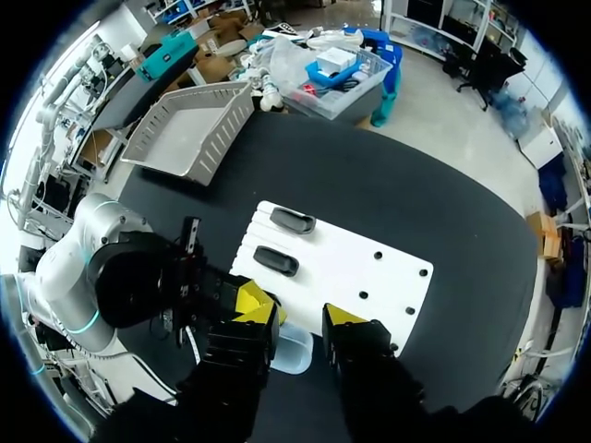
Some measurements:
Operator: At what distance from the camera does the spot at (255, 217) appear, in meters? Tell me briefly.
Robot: Roughly 0.307m from the viewpoint.
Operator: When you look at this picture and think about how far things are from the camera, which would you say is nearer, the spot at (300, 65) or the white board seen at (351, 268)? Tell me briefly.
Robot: The white board seen at (351, 268) is nearer the lens.
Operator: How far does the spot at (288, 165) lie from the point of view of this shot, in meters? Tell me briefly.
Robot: Estimated at 0.330m.
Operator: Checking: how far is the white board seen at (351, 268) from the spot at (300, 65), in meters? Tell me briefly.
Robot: Estimated: 0.806m.
